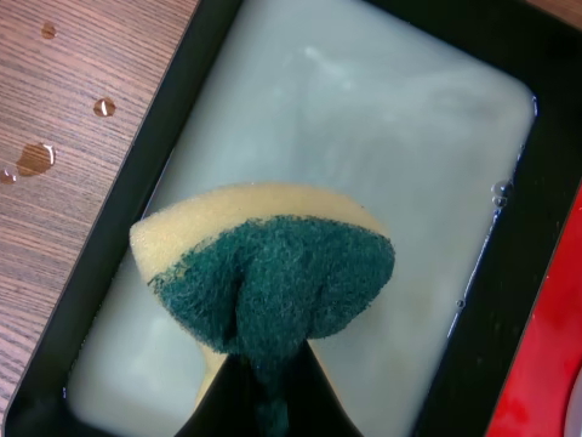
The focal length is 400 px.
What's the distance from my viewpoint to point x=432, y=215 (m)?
about 0.212m
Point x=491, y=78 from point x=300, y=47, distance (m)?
about 0.107m
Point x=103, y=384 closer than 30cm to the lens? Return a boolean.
true
